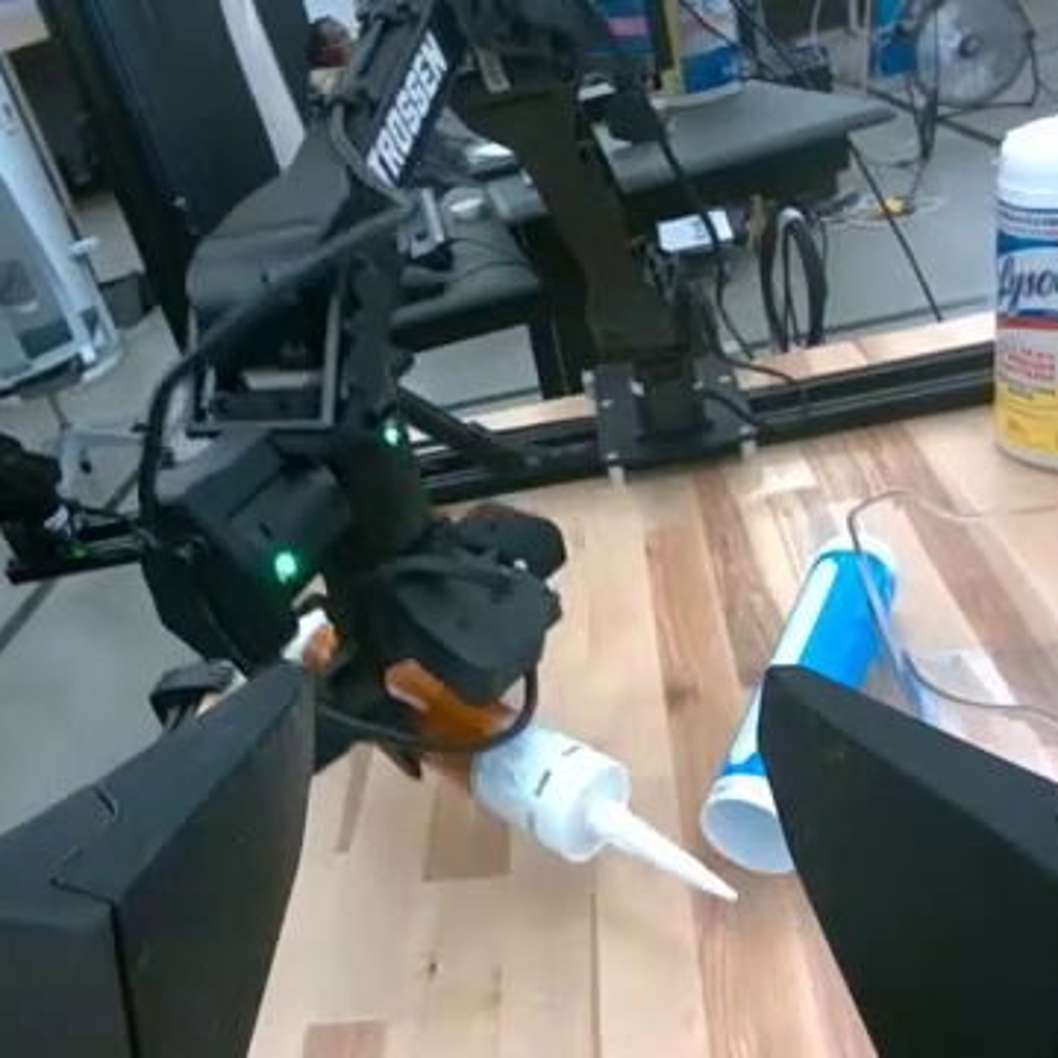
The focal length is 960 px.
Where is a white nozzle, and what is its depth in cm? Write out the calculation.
Pixel: (645, 844)
Edges: (585, 808), (716, 874)
Apparent size = sqrt((716 - 585)^2 + (874 - 808)^2) = 147 px
Real size: about 6.3 cm
Depth = focal length * real size / apparent size = 960 * 6.3 / 147 = 41.1 cm
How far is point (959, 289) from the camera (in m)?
3.051
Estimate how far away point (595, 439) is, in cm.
84.2
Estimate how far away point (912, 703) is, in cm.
50.3
